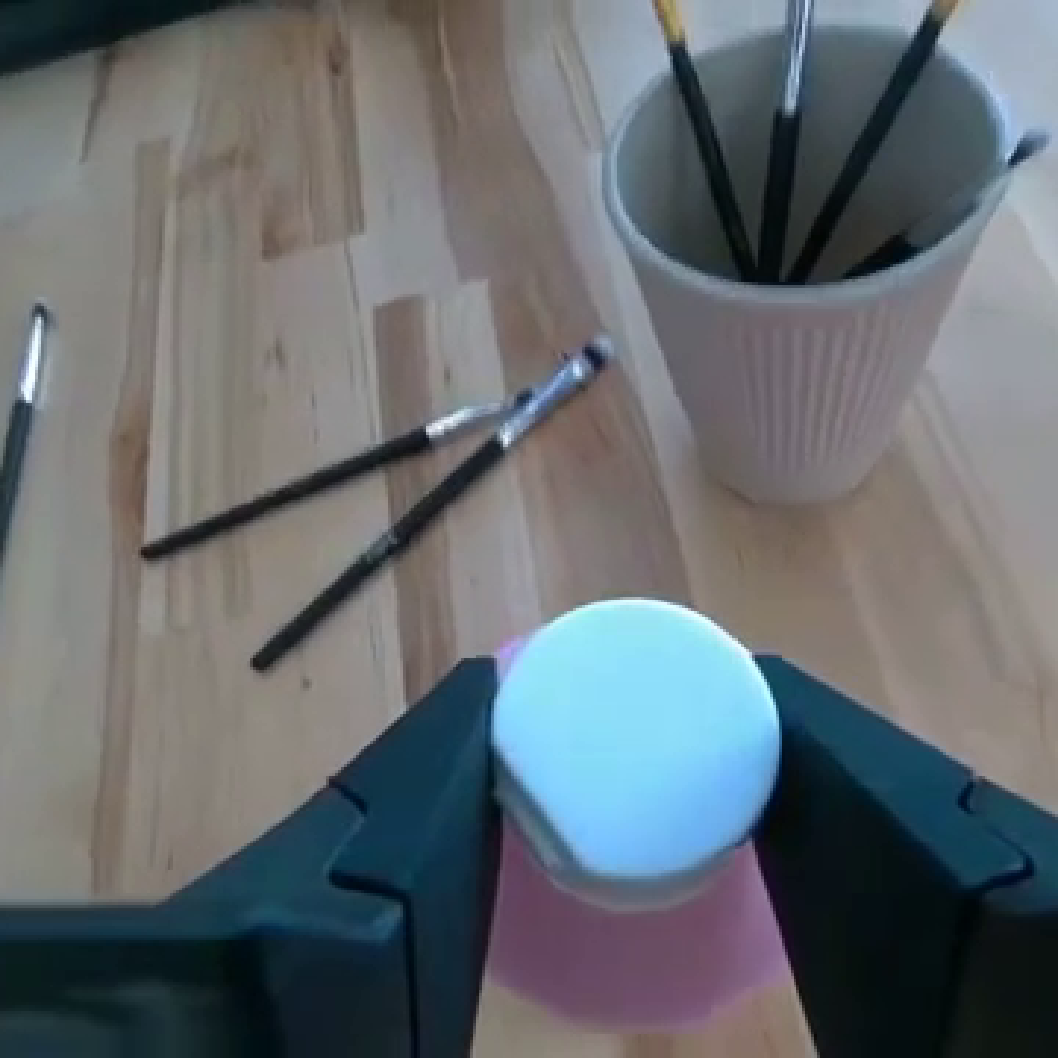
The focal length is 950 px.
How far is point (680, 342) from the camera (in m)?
0.22
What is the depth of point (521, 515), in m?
0.30
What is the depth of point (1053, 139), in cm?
32.4
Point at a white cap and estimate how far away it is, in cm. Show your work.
Location: (636, 709)
Endpoints: (634, 601), (634, 909)
Span in the image = 909 - 601 = 308 px
Actual span ≈ 2.9 cm
Distance from the camera = focal length * actual span / span in the image = 950 * 2.9 / 308 = 8.9 cm
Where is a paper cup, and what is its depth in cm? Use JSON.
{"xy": [794, 357], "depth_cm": 20.1}
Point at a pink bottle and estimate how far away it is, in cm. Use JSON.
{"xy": [636, 944], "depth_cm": 10.1}
